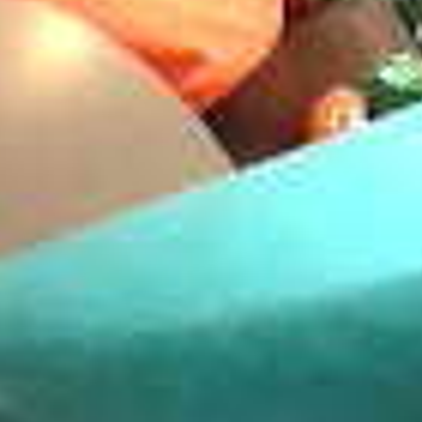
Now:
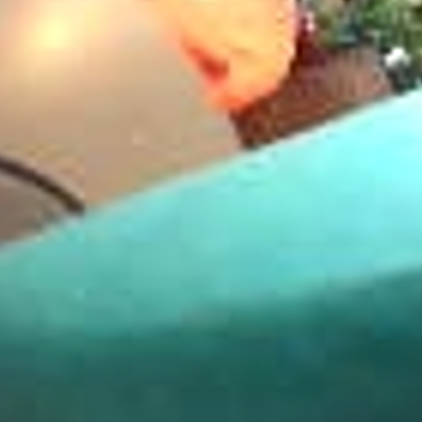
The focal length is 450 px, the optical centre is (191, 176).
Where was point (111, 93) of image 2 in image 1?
[79, 129]
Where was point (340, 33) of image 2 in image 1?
out of view
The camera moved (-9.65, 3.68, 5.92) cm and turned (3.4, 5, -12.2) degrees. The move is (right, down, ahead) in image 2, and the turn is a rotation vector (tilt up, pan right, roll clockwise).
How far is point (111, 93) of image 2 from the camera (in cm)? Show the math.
Same point in image 1: (79, 129)
Lens distortion: small
Corrected for the turn = (79, 129) rotated by (-3.4, -5, 12.2) degrees = (47, 128)
Parallax in x = 47 - 111 = -64 px
Pixels from centre = 47 - 191 = -144 px
Depth = (focal length · move right - pixels from centre · move ahead) / parallax = (450 · (-9.65) - (-144) · 5.92) / (-64) = (-4342.5 - (-852.48)) / (-64) = -3490.02 / (-64) = 54.5 cm
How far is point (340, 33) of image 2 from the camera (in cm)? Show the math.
Same point in image 1: out of view, so can't triangulate
Estimated depth ≈ 309.6 cm
